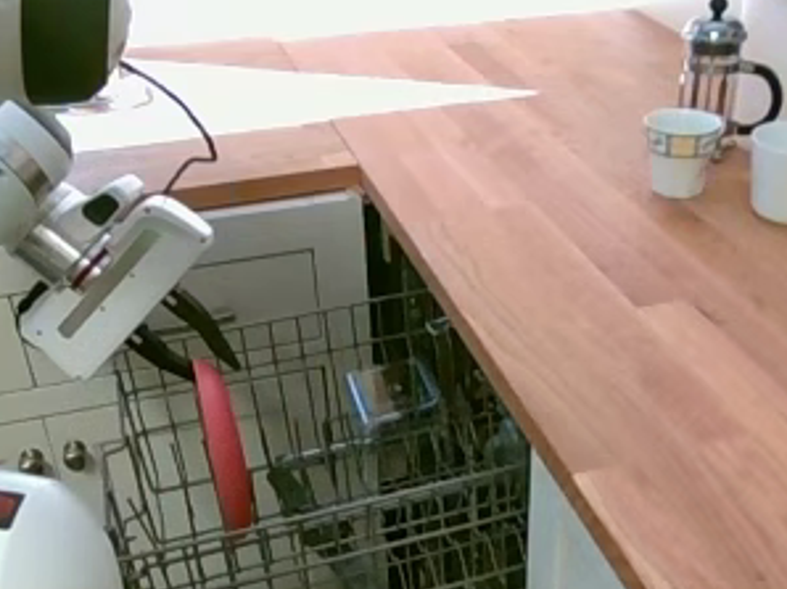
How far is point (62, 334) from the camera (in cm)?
99.0
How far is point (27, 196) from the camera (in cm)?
85.6
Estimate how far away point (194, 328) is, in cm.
100.3
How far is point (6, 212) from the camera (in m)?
0.845
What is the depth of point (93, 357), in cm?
99.9
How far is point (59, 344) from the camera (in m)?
0.992
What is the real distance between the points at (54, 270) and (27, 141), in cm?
14.2
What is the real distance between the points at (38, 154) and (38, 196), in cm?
3.8
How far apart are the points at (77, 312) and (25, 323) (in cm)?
5.9
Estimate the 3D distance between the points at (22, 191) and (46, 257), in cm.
10.0
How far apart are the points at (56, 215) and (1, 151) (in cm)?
10.7
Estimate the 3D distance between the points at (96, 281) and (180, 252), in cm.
8.7
